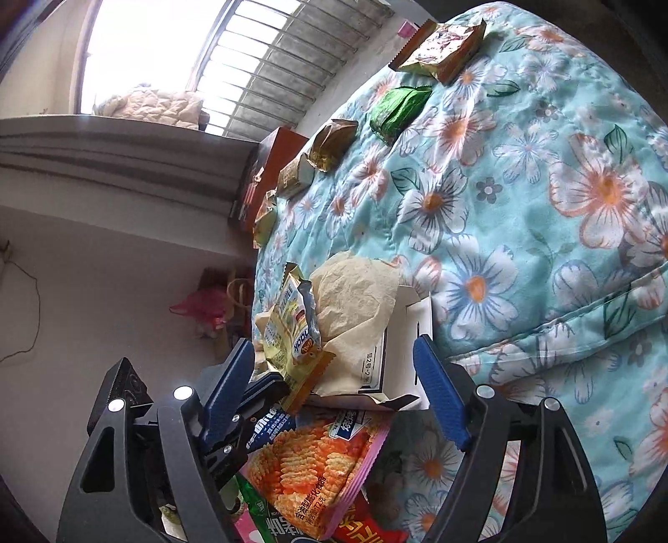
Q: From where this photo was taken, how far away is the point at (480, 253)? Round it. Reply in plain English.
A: Seen from the camera, the point at (480, 253) lies at a depth of 14 cm.
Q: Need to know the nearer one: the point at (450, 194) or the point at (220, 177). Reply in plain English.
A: Of the point at (450, 194) and the point at (220, 177), the camera is closer to the point at (450, 194).
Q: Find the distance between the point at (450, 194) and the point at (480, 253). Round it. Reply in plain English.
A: Going straight from the point at (450, 194) to the point at (480, 253) covers 5 cm.
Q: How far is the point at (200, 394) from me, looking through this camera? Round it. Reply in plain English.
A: In camera coordinates, the point at (200, 394) has a depth of 8 cm.
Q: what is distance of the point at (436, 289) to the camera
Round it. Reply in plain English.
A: The point at (436, 289) lies at roughly 16 cm from the camera.
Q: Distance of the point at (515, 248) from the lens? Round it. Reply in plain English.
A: In this image, the depth of the point at (515, 248) is roughly 12 cm.
